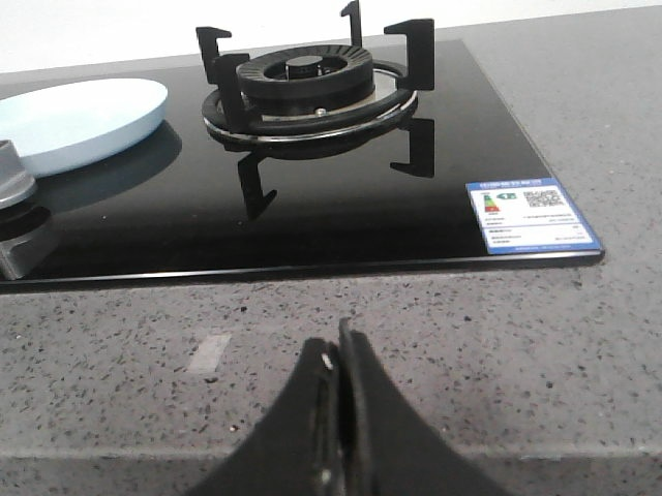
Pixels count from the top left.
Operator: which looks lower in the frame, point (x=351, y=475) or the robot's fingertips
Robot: point (x=351, y=475)
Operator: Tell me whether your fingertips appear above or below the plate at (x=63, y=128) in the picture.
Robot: below
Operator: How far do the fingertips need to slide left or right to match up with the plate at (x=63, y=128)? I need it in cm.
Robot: left by 22.7
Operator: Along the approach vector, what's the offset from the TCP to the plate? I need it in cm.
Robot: 33.6
